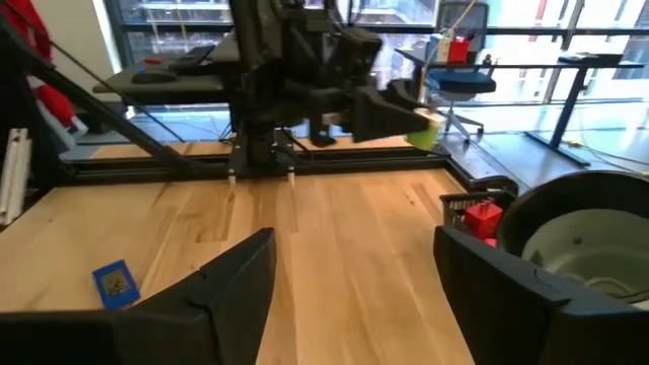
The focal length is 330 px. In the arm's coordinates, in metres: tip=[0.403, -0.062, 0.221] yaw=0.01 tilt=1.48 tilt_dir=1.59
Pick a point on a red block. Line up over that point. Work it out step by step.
Red block: pixel (483, 216)
Where the gripper would land: below the picture
Gap right in the picture ~ 0.183 m
Gap up in the picture ~ 0.267 m
Picture right, in the arm's axes = (cos(yaw), sin(yaw)) = (cos(0.01), sin(0.01)) = (1.000, 0.010)
Picture up, in the arm's axes = (-sin(yaw), cos(yaw)) = (-0.010, 1.000)
Move = gap right * picture right + gap up * picture up = 0.183 * (1.000, 0.010) + 0.267 * (-0.010, 1.000) = (0.180, 0.269) m
New position = tip + move = (0.403, -0.062) + (0.180, 0.269) = (0.583, 0.207) m
Length of the move = sqrt(0.180**2 + 0.269**2) = 0.324 m
Lined up to begin with (within 0.02 m)? 0.324 >= 0.02, so no
